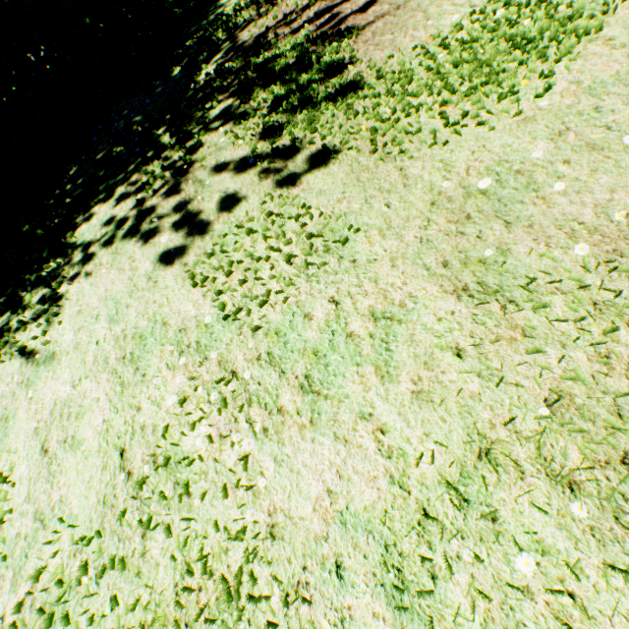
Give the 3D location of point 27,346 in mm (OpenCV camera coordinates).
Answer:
(-4153, 461, 4543)

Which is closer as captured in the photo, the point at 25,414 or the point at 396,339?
the point at 396,339

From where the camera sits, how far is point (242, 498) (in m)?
2.36

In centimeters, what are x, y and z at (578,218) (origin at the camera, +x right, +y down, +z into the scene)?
(194, -70, 231)

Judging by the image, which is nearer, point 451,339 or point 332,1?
point 451,339

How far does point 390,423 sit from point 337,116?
3.88 metres

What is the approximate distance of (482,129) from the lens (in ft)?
9.99

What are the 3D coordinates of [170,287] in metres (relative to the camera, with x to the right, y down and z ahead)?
(-1.74, -0.33, 3.80)

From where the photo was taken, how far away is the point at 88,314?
13.9 ft

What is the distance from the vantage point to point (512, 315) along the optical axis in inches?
86.2

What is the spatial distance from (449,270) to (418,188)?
1.02 meters

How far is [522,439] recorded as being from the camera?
6.06 ft

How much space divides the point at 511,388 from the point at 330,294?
1.54m

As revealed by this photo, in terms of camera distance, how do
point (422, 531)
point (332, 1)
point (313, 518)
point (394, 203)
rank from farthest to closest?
point (332, 1)
point (394, 203)
point (313, 518)
point (422, 531)

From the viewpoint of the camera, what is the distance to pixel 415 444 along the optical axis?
204cm

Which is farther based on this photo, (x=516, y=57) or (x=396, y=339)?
(x=516, y=57)

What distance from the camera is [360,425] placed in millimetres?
2189

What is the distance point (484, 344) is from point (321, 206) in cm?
220

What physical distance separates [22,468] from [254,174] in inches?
171

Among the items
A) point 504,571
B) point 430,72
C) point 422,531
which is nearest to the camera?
point 504,571

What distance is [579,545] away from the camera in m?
1.55

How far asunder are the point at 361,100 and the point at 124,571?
5406 mm

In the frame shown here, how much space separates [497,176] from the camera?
2748 mm
